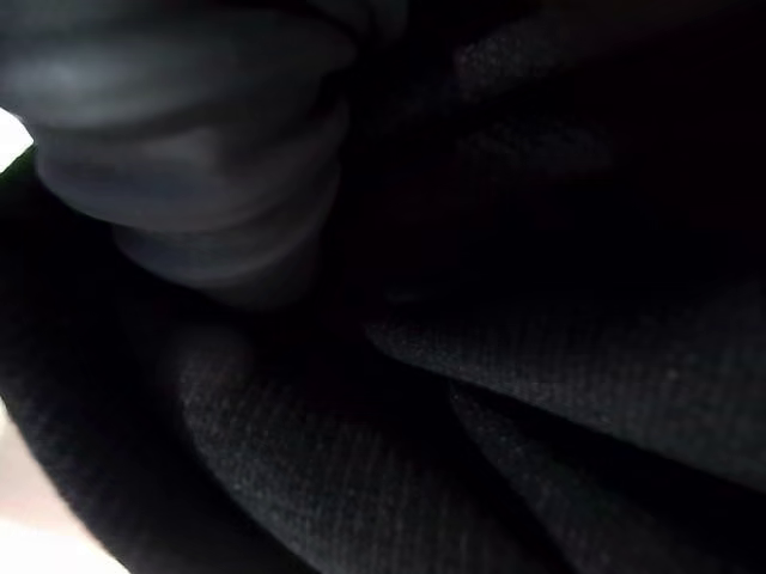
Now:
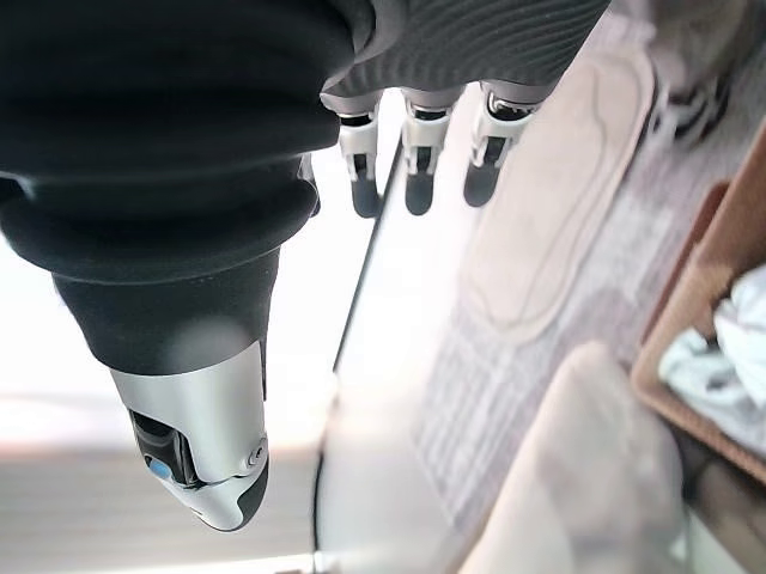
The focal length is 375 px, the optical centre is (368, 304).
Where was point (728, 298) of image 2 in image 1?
out of view
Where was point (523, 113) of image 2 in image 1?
moved
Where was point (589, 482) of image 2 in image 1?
out of view
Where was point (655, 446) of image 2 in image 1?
out of view
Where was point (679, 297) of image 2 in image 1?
out of view
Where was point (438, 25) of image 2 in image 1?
moved
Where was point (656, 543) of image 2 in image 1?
out of view
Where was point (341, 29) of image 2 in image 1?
on the gripper
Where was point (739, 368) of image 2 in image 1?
out of view
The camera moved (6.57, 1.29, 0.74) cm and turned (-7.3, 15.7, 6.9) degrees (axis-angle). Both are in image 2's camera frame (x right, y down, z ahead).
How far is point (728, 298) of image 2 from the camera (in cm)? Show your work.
Same point in image 1: out of view, so can't triangulate
Estimated depth: about 44.3 cm
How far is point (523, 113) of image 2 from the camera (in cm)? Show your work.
Same point in image 1: it moved, so can't triangulate
Estimated depth: about 9.5 cm
